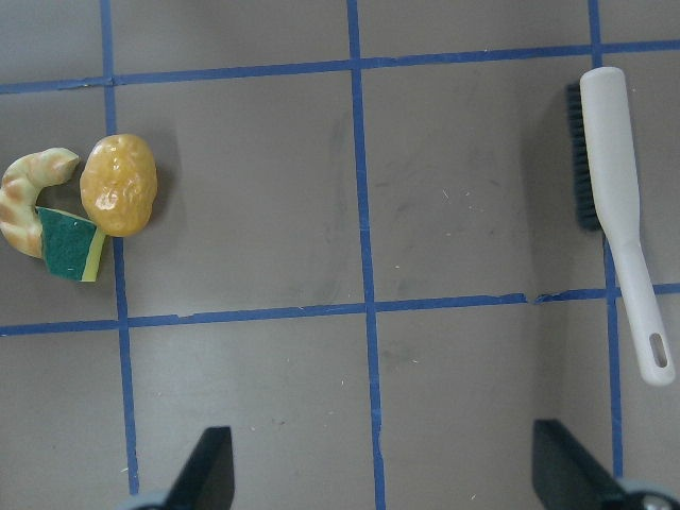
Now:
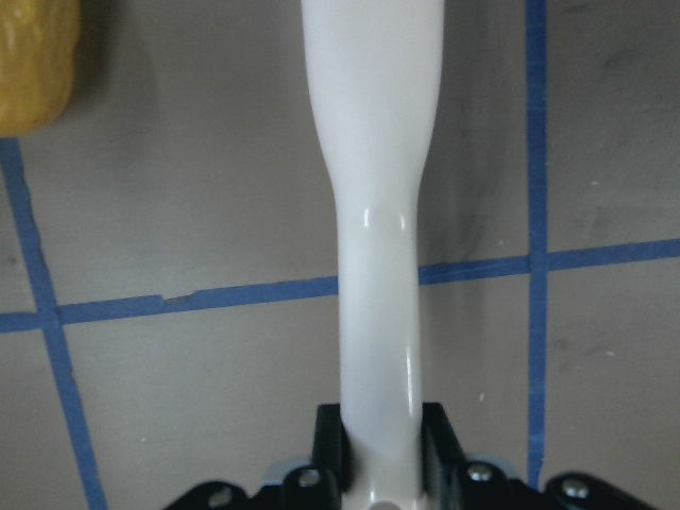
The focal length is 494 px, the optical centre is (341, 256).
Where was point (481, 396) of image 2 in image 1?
[343, 382]
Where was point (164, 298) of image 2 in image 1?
[179, 316]
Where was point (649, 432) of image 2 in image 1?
[446, 414]
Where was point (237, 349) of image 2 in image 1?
[212, 345]
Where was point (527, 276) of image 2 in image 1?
[365, 314]
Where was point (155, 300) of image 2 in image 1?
[174, 317]
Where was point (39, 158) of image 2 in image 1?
[130, 246]
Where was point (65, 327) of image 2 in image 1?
[129, 328]
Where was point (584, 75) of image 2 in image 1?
[386, 215]
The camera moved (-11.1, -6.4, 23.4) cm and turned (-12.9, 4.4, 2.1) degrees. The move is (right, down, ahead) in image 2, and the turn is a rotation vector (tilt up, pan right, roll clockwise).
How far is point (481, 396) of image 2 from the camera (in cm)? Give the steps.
Same point in image 1: (343, 382)
Lens distortion: small
Corrected for the turn = (343, 382) rotated by (12.9, -4.4, -2.1) degrees = (308, 269)
Shift in x = 308 - 481 = -173 px
Pixels from centre = 308 - 341 = -33 px
Depth = (focal length * move right - pixels from centre * move ahead) / shift = (494 * (-11.1) - (-33) * 23.4) / (-173) = (-5483.4 - (-772.2)) / (-173) = -4711.2 / (-173) = 27.2 cm
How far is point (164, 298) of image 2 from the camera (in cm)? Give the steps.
Same point in image 1: (179, 316)
Lens distortion: small
Corrected for the turn = (179, 316) rotated by (12.9, -4.4, -2.1) degrees = (137, 211)
Shift in y = 211 - 298 = -87 px
Pixels from centre = 211 - 256 = -45 px
Depth = (focal length * move down - pixels from centre * move ahead) / shift = (494 * (-6.4) - (-45) * 23.4) / (-87) = (-3161.6 - (-1053)) / (-87) = -2108.6 / (-87) = 24.2 cm
